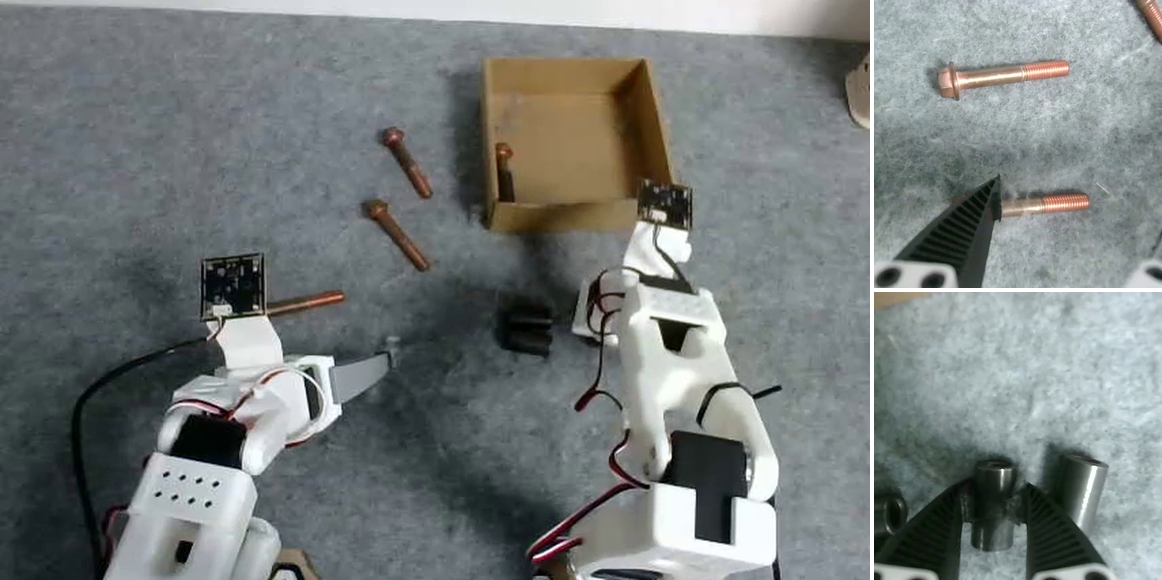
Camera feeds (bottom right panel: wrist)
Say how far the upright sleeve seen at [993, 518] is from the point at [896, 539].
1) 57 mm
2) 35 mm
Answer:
2)
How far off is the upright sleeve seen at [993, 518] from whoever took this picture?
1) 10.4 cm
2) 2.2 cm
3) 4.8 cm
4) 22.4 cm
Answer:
1)
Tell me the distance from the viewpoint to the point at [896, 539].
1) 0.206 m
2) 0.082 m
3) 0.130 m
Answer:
2)
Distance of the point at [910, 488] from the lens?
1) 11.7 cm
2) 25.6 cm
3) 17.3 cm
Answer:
1)
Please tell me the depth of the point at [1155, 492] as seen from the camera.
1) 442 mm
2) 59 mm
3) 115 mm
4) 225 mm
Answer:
3)
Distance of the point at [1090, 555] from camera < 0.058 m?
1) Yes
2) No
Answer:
2)
